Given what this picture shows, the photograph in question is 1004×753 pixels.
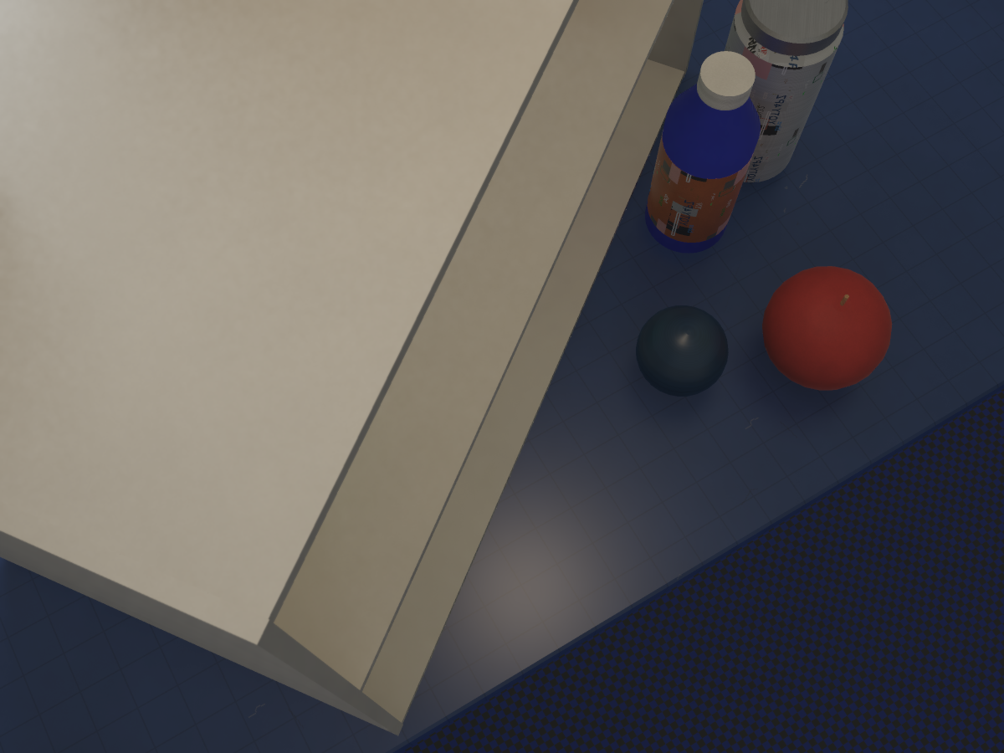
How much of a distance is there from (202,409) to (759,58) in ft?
1.48

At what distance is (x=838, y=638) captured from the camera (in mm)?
1501

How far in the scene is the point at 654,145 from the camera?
0.77 m

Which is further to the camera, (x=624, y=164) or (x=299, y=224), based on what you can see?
(x=624, y=164)

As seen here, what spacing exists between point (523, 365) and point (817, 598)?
973 millimetres

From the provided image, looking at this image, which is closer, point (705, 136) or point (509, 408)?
point (705, 136)

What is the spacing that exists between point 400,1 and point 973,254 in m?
0.52

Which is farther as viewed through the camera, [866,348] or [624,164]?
[624,164]

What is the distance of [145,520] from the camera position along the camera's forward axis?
29.3 cm

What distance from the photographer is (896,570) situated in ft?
5.04

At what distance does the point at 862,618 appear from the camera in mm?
1511

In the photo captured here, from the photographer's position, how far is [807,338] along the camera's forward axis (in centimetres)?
64.9

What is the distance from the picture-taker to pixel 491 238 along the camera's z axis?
0.53 metres

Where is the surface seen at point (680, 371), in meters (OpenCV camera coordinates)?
(0.107, -0.003, 0.658)

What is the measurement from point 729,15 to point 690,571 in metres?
0.41

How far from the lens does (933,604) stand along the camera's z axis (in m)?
1.52

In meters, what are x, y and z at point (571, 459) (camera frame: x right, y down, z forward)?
(0.043, 0.052, 0.687)

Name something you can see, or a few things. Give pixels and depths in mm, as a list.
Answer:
- bottle (704,156): 635 mm
